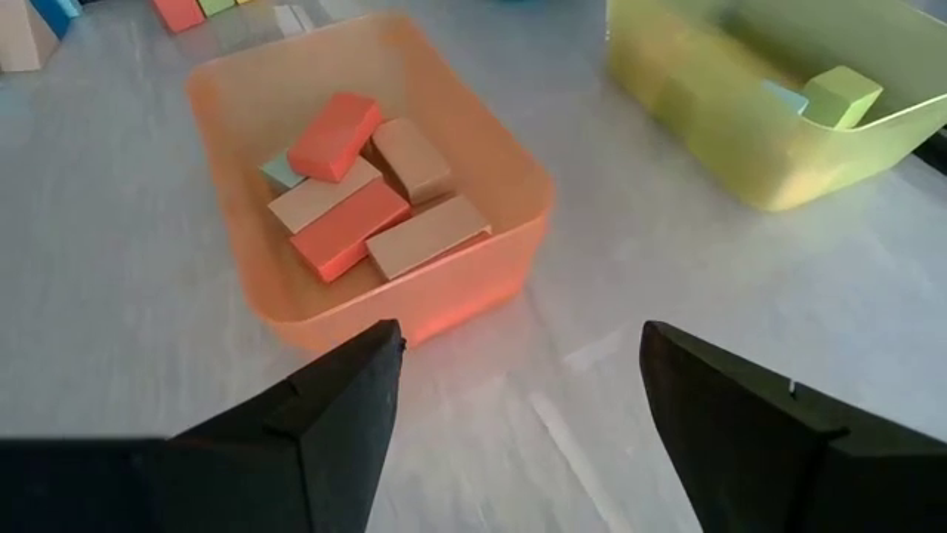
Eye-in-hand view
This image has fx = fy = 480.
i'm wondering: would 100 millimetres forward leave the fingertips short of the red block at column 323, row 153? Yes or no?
yes

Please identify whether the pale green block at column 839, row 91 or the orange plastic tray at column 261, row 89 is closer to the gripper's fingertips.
the orange plastic tray

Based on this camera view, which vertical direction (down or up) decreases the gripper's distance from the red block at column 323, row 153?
up

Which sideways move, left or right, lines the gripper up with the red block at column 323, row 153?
left

